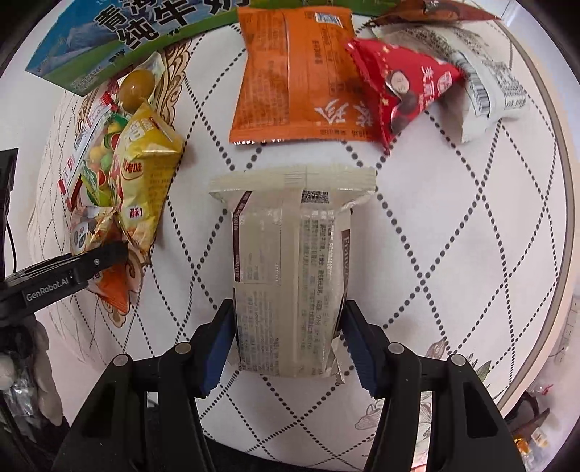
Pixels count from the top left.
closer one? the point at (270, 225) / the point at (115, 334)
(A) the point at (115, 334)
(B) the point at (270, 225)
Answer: B
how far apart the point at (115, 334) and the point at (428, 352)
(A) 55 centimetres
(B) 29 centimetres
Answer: B
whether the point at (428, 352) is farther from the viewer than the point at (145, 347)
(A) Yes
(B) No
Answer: B
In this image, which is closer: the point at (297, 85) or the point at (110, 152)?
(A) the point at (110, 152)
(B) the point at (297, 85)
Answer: B
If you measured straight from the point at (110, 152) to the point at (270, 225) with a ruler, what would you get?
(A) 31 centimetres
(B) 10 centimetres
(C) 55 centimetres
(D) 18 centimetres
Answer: D
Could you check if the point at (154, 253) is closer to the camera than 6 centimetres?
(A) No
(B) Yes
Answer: A
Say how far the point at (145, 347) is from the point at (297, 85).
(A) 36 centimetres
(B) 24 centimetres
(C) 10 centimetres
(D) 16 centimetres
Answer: B
